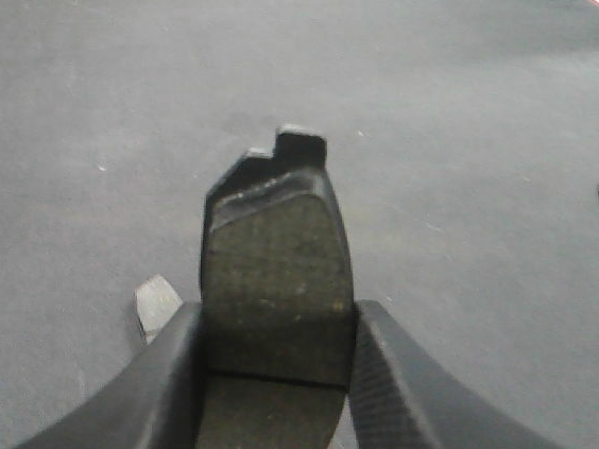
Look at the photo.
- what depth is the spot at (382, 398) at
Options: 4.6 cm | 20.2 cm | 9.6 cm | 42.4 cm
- 9.6 cm
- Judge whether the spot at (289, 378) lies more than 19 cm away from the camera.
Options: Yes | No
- No
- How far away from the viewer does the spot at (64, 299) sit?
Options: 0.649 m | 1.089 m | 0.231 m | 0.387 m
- 0.387 m
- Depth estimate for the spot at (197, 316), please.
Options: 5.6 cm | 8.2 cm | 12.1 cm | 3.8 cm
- 12.1 cm
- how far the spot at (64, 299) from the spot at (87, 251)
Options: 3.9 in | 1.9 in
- 1.9 in
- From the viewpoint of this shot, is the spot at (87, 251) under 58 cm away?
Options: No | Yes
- Yes
